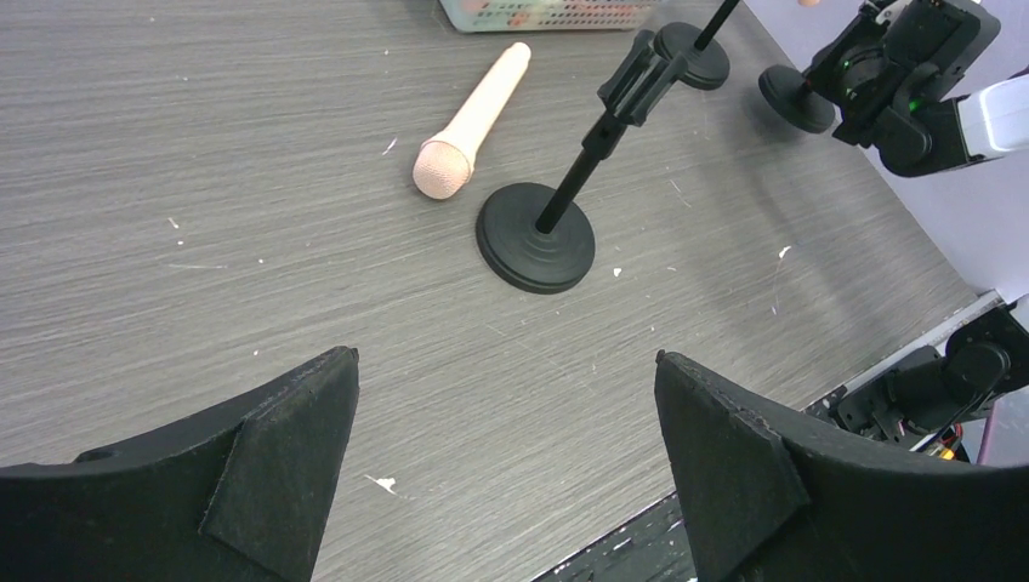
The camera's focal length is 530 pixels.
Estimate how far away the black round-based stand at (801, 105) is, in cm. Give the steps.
True size ≈ 11.1 cm
Endpoints: (765, 70), (826, 130)
Size in the image = √((826 - 765)² + (130 - 70)²) = 86 px
Depth = focal length · true size / size in the image = 530 · 11.1 / 86 = 68.4 cm
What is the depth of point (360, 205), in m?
0.441
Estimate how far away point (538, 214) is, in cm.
47.5
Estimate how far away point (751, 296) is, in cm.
54.7
